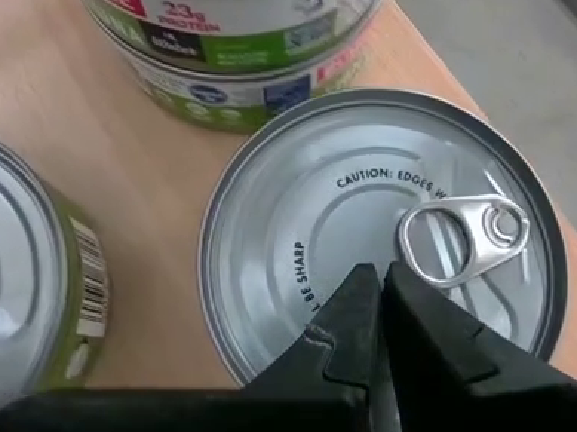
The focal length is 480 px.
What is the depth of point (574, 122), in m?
1.202
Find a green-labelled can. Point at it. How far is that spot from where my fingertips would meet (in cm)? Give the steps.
Where the fingertips would meet: at (389, 288), depth ≈ 10.9 cm
Green-labelled can: at (242, 27), depth ≈ 9.7 cm
Forward = object depth - fingertip depth = 9.7 - 10.9 = -1.2 cm
Right of the fingertips ≈ -3.1 cm
Down from the fingertips ≈ -5.4 cm
Straight-line distance = √(forward² + right² + down²) = √((-1.2)² + (-3.1)² + (-5.4)²) = 6.3 cm
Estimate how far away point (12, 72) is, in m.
0.147
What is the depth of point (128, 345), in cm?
12.8
